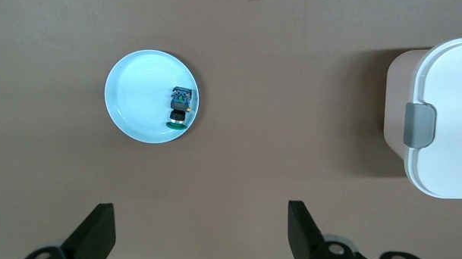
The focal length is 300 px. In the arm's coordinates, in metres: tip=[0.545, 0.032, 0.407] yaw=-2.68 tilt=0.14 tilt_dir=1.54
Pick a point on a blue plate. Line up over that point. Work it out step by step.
Blue plate: pixel (142, 79)
Where the gripper would land: (230, 82)
Offset right in the image ≈ -0.174 m
Offset up in the image ≈ 0.007 m
Image right, in the arm's axes = (cos(yaw), sin(yaw)) = (cos(-2.68), sin(-2.68)) = (-0.895, -0.445)
Image up, in the arm's axes = (-sin(yaw), cos(yaw)) = (0.445, -0.895)
Move = offset right × image right + offset up × image up = -0.174 × (-0.895, -0.445) + 0.007 × (0.445, -0.895) = (0.159, 0.071) m
Target = tip + move = (0.545, 0.032) + (0.159, 0.071) = (0.704, 0.103) m
Length of the move = √(0.159² + 0.071²) = 0.174 m
Already lined up (within 0.02 m)? 0.174 ≥ 0.02, so no
